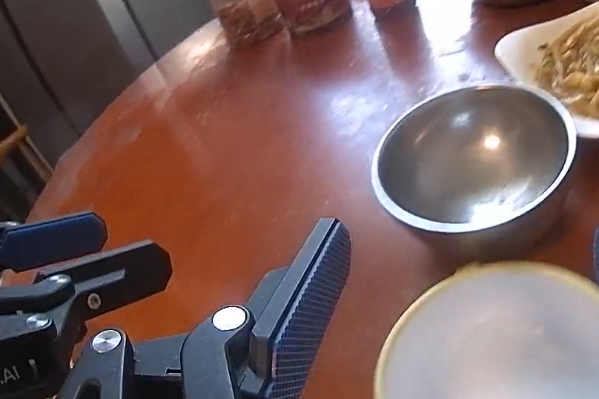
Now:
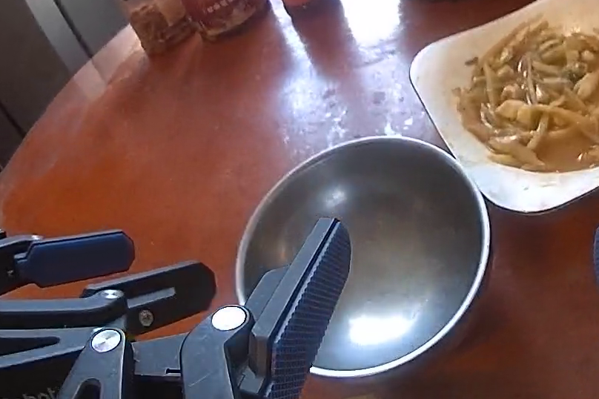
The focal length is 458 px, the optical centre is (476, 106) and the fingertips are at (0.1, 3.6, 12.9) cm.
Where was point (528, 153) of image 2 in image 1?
[591, 107]
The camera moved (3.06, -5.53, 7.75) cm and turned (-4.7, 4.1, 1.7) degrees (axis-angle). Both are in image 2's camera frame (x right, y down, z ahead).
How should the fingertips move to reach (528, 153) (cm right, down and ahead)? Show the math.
Same point in image 1: (591, 107)
Lens distortion: small
Without the rotation = (591, 107) rotated by (4.7, -4.1, -1.7) degrees = (556, 67)
Shift in y = 67 - 153 = -86 px
Pixels from centre = 67 - 106 = -39 px
Depth = (focal length * move down - pixels from centre * move ahead) / shift = (458 * (-5.53) - (-39) * 7.75) / (-86) = (-2532.74 - (-302.25)) / (-86) = -2230.49 / (-86) = 25.9 cm
Right of the camera = (x - centre x) * depth / focal length = (528 - 476) * 25.9 / 458 = 2.9 cm
Down from the camera = (y - centre y) * depth / focal length = (153 - 106) * 25.9 / 458 = 2.7 cm
From the fingertips = (right, down, depth) - fingertips = (2.9, 2.7, 25.9) - (0.1, 3.6, 12.9) = (2.8, -0.9, 13.0) cm
Is that point where the fingertips would close? no
